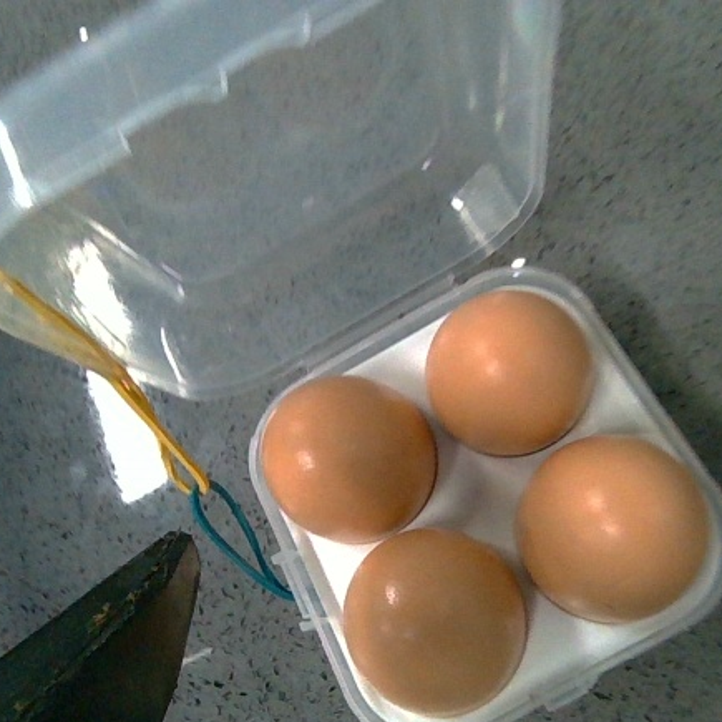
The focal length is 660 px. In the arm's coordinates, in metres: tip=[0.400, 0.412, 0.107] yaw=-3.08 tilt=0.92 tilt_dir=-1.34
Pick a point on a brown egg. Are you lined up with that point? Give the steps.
Brown egg: at (437, 619)
Spot straight below the gripper: (480, 584)
Error right in the image ≈ -0.008 m
Error up in the image ≈ -0.006 m
Image right, in the arm's axes = (cos(yaw), sin(yaw)) = (cos(-3.08), sin(-3.08)) = (-0.998, -0.062)
Image up, in the arm's axes = (-sin(yaw), cos(yaw)) = (0.062, -0.998)
Move = error right * image right + error up * image up = -0.008 * (-0.998, -0.062) + (-0.006) * (0.062, -0.998) = (0.008, 0.006) m
Target = tip + move = (0.400, 0.412) + (0.008, 0.006) = (0.408, 0.418) m
Length of the move = sqrt(0.008^2 + 0.006^2) = 0.010 m
Lined up (within 0.02 m)? 0.010 < 0.02, so yes
